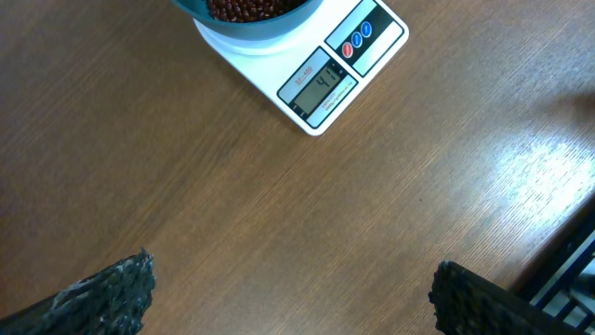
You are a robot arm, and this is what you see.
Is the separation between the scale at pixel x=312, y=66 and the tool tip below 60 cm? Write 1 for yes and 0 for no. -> 1
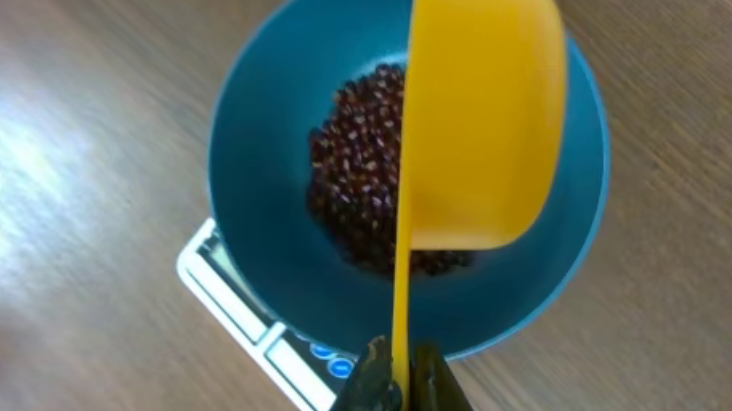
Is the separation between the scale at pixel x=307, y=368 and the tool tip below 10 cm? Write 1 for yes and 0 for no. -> 0
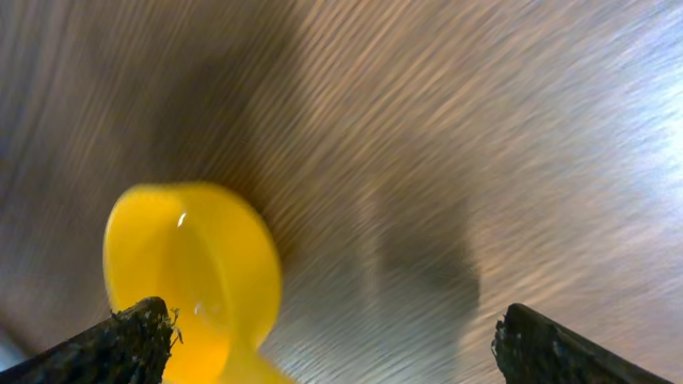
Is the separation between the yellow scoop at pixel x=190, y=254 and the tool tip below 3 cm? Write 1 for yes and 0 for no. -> 0
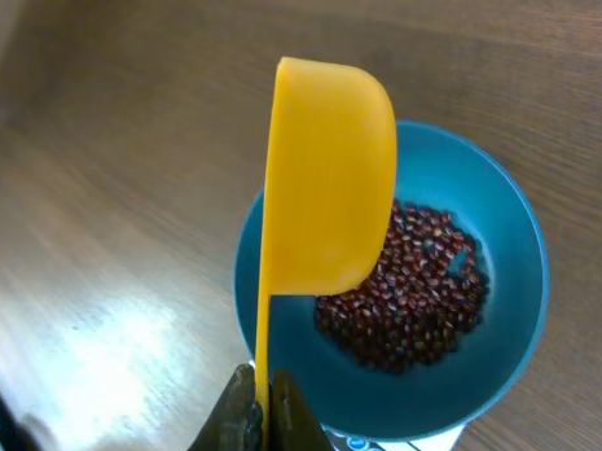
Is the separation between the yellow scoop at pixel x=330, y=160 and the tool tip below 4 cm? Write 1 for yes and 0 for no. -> 0
